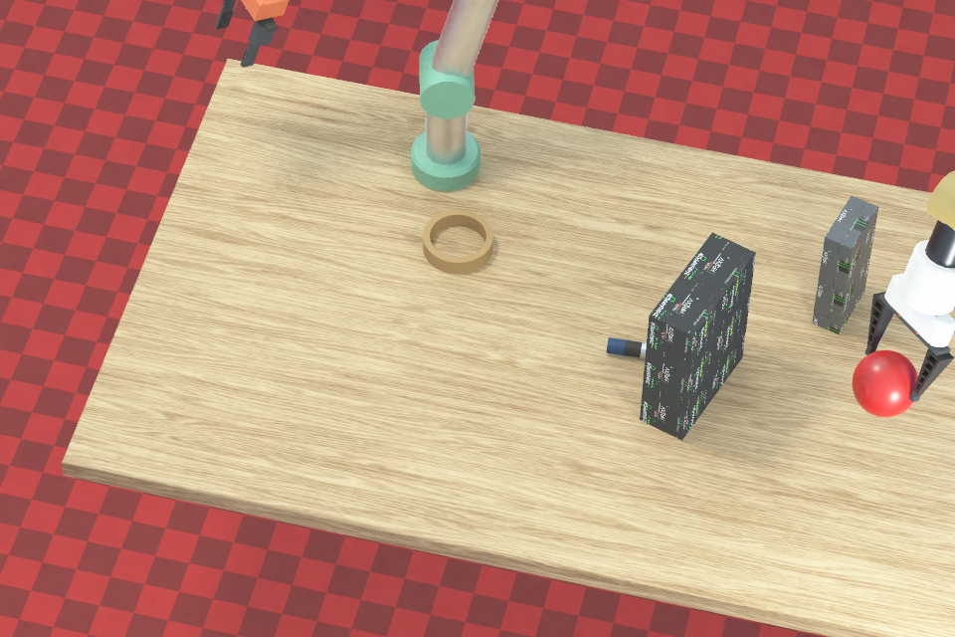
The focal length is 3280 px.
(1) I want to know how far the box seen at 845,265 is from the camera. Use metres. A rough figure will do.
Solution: In camera coordinates, the box seen at 845,265 has a depth of 4.2 metres.
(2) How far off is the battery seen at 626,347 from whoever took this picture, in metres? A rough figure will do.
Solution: The battery seen at 626,347 sits 4.3 metres from the camera.
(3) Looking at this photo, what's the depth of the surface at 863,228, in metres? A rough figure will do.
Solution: From where the picture was taken, the surface at 863,228 is about 4.2 metres away.
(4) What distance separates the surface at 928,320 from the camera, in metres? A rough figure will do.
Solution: From the viewpoint of this photo, the surface at 928,320 is 3.7 metres away.
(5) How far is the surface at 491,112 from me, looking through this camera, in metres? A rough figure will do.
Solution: The depth of the surface at 491,112 is 4.6 metres.
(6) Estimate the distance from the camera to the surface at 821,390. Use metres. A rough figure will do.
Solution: The image puts the surface at 821,390 at a depth of 4.3 metres.
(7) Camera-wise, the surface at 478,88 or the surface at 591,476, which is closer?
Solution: Comparing the surface at 478,88 with the surface at 591,476, the nearer to the camera is the surface at 591,476.
